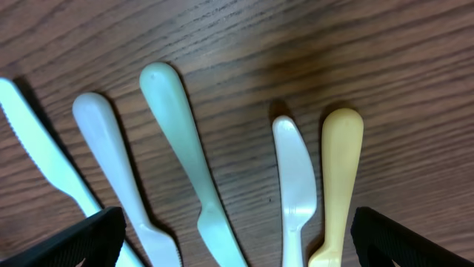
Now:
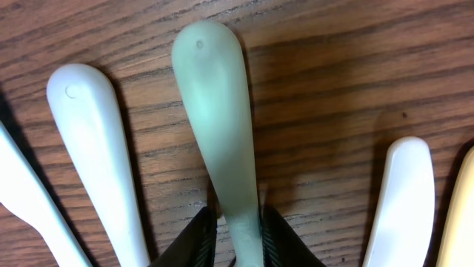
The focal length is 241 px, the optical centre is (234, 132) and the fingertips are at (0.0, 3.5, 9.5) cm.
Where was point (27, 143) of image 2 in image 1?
[62, 142]
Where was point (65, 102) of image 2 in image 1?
[84, 116]
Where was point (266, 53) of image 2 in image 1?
[195, 75]
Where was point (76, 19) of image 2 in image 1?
[84, 67]
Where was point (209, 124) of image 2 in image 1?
[167, 121]
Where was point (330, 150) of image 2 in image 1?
[244, 129]
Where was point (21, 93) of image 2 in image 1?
[56, 112]
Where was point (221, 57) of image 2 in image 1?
[167, 82]
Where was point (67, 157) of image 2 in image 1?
[88, 149]
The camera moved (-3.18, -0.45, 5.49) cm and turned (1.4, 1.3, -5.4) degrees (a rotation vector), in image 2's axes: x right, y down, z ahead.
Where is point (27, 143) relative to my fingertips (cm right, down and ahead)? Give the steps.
Match in image 1: (62, 142)
Lens distortion: small
Without the rotation = (62, 142) rotated by (-1.4, -1.3, 5.4) degrees = (53, 131)
Disparity in x = 53 - 27 = 26 px
Pixels from centre = 53 - 234 = -181 px
Depth = (focal length * move right - pixels from centre * move ahead) / disparity = (241 * (-3.18) - (-181) * 5.49) / 26 = (-766.38 - (-993.69)) / 26 = 227.31 / 26 = 8.7 cm
Right of the camera ≈ -7.6 cm
Down from the camera ≈ 0.4 cm
From the fingertips = (right, down, depth) - fingertips = (-7.6, 0.4, 8.7) - (0.0, 3.5, 9.5) = (-7.6, -3.1, -0.8) cm
Between the fingers? no
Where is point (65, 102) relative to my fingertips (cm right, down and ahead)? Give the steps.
Match in image 1: (84, 116)
Lens distortion: small, but there's too little parallax to triangulate reliably
Depth by eye ≈ 7.6 cm
Right of the camera = (x - centre x) * depth / focal length = (65 - 234) * 7.6 / 241 = -5.3 cm
Down from the camera = (y - centre y) * depth / focal length = (102 - 132) * 7.6 / 241 = -0.9 cm
From the fingertips = (right, down, depth) - fingertips = (-5.3, -0.9, 7.6) - (0.0, 3.5, 9.5) = (-5.3, -4.4, -1.9) cm
Between the fingers? no
